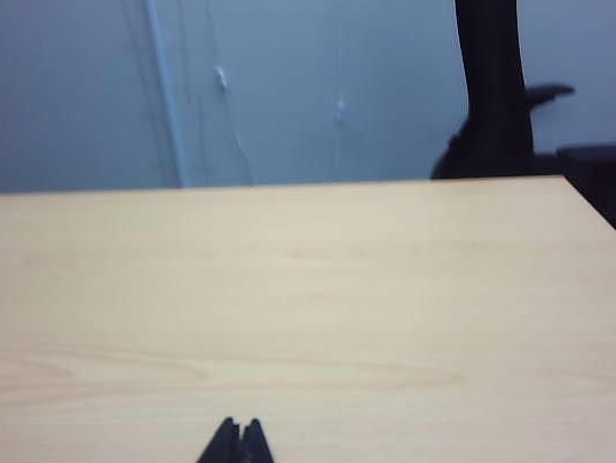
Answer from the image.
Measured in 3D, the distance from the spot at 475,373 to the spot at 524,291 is 12.9 cm.
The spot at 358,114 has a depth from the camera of 188.1 cm.
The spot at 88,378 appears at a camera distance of 40.9 cm.
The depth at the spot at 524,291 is 49.0 cm.
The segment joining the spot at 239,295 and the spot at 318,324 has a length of 9.0 cm.
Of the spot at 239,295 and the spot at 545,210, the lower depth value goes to the spot at 239,295.
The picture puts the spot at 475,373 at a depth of 39.8 cm.
